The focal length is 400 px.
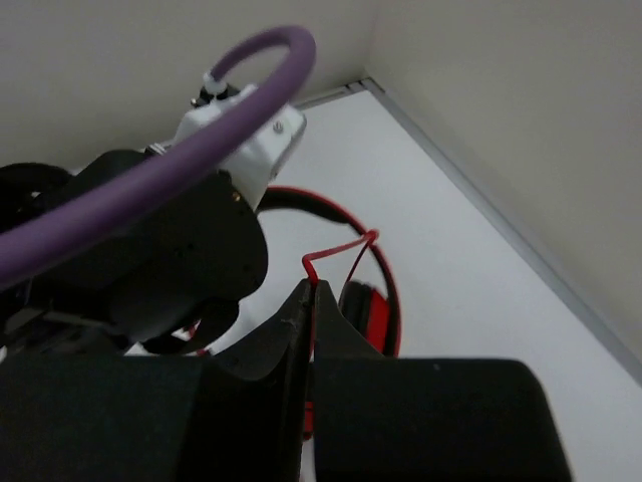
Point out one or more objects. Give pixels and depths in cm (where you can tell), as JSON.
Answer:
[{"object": "headband", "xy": [386, 263]}, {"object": "ear cup", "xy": [363, 316], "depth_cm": 29.3}, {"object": "thin red cable", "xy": [336, 249]}]

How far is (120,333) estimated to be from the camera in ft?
0.554

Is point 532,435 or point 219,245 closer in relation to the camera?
point 532,435

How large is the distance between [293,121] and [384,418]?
20.8 cm

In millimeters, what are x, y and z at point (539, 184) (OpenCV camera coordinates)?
(289, -74, 540)

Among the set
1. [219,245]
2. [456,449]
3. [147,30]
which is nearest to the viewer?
[456,449]

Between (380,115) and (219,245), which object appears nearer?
(219,245)

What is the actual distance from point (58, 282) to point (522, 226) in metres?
0.596

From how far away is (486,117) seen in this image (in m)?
0.567

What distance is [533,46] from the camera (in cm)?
46.3

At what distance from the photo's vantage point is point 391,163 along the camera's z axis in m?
0.631

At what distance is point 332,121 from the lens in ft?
2.179

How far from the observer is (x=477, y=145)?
601 millimetres

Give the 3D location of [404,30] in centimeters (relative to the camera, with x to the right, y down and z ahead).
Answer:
(12.0, -33.2, 62.6)

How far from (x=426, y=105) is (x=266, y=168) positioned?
20.54 inches

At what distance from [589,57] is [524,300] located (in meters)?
0.301

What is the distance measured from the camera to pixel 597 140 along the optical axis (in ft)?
1.466

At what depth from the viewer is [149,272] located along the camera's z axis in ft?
0.526
